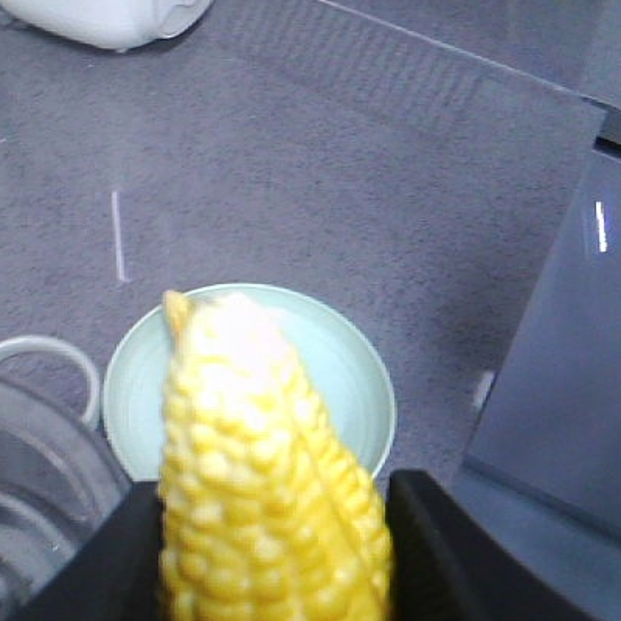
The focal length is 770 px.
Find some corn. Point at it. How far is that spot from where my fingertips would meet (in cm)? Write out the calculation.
Where the fingertips would meet: at (277, 525), depth ≈ 12.0 cm
Corn: at (278, 551), depth ≈ 9.7 cm
Ahead = object depth - fingertip depth = 9.7 - 12.0 = -2.3 cm
Right of the fingertips ≈ 0.0 cm
Down from the fingertips ≈ -0.3 cm
Distance = √(ahead² + right² + down²) = √((-2.3)² + 0.0² + (-0.3)²) = 2.3 cm
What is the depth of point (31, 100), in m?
0.696
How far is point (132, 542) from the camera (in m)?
0.094
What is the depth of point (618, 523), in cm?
143.6
